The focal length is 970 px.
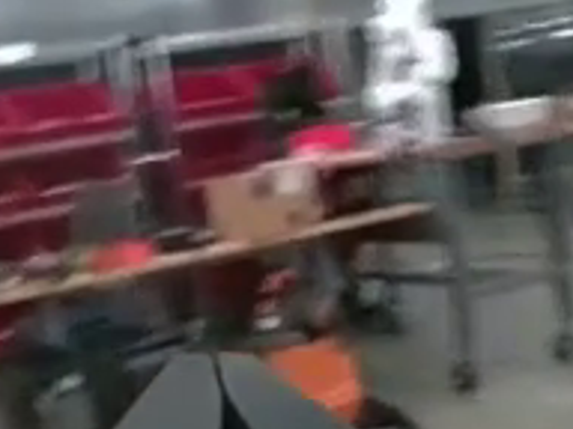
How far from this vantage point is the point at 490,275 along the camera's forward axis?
425.7 cm

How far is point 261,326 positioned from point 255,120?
1.88m

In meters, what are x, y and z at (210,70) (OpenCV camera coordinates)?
(-0.414, -0.755, 5.082)

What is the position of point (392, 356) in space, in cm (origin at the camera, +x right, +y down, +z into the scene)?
(44.2, 62.4, 439.4)

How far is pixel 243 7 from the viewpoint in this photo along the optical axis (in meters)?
5.53

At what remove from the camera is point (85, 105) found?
177.78 inches

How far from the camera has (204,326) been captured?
3.42 meters

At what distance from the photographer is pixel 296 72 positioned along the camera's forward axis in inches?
195.84

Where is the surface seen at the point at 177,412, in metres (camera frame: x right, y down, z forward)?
(-0.010, 0.018, 0.087)

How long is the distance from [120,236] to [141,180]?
1.13m

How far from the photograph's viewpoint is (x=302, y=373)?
3.24 meters

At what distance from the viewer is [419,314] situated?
4.91 meters

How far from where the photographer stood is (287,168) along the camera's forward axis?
350.2cm

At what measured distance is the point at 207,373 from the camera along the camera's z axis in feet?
0.33
